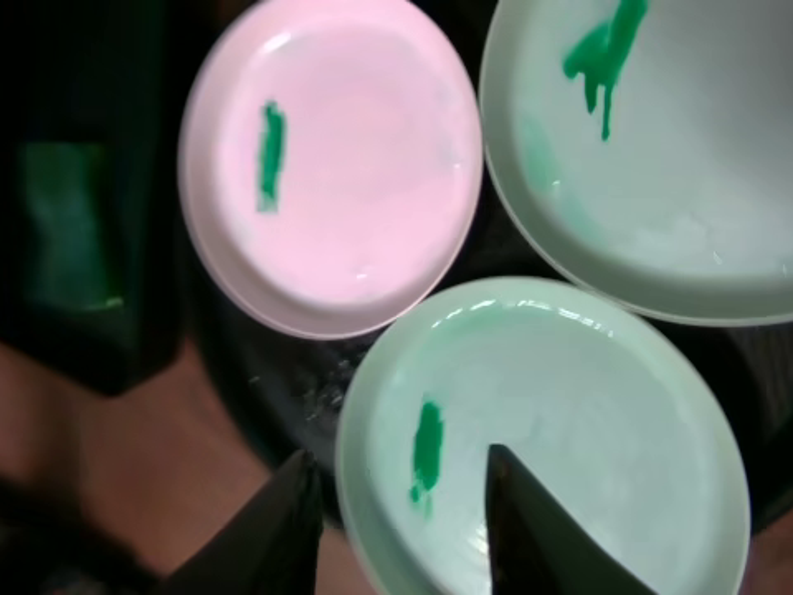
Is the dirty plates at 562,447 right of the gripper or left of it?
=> right
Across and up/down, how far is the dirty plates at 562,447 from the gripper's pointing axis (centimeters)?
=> 8 right; 10 down
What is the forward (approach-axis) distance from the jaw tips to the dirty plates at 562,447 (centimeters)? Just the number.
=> 12
